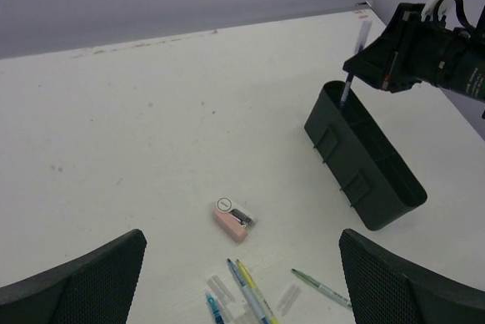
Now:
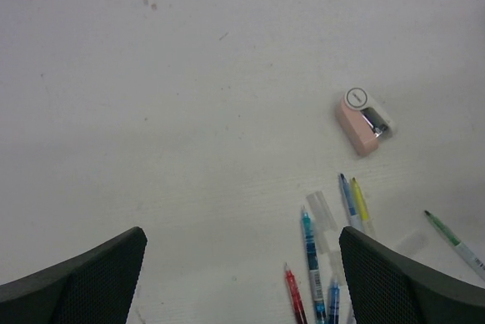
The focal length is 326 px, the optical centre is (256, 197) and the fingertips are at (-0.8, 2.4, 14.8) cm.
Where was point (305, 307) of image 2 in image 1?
out of view
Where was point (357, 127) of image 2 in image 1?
[230, 224]
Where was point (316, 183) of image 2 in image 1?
[211, 270]
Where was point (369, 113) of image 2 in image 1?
[236, 213]
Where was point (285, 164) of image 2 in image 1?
[185, 262]
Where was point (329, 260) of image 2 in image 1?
out of view
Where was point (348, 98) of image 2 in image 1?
[219, 206]
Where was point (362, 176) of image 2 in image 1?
[243, 257]
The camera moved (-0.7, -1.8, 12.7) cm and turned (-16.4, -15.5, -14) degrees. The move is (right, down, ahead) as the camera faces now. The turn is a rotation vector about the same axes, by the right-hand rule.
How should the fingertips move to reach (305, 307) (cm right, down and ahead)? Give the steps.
Same point in image 1: out of view, so can't triangulate
Depth ≈ 31.9 cm
Right of the camera = (x - centre x) * depth / focal length = (305 - 256) * 31.9 / 326 = 4.8 cm
Down from the camera = (y - centre y) * depth / focal length = (307 - 197) * 31.9 / 326 = 10.8 cm
From the fingertips = (right, down, depth) - fingertips = (4.8, 10.8, 31.9) - (-0.8, 2.4, 14.8) = (5.6, 8.4, 17.1) cm
Between the fingers? no
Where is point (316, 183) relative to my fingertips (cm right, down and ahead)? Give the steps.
Same point in image 1: (211, 270)
Lens distortion: small
Corrected for the turn = (211, 270) rotated by (16.4, 15.5, 14) degrees = (295, 174)
Shift in x = 295 - 316 = -21 px
Pixels from centre = 295 - 256 = 39 px
Depth = (focal length * move right - pixels from centre * move ahead) / shift = (326 * (-0.7) - 39 * 12.7) / (-21) = (-228.2 - 495.3) / (-21) = -723.5 / (-21) = 34.5 cm
Right of the camera = (x - centre x) * depth / focal length = (316 - 256) * 34.5 / 326 = 6.3 cm
Down from the camera = (y - centre y) * depth / focal length = (183 - 197) * 34.5 / 326 = -1.5 cm
From the fingertips = (right, down, depth) - fingertips = (6.3, -1.5, 34.5) - (-0.8, 2.4, 14.8) = (7.1, -3.9, 19.7) cm
Between the fingers? no
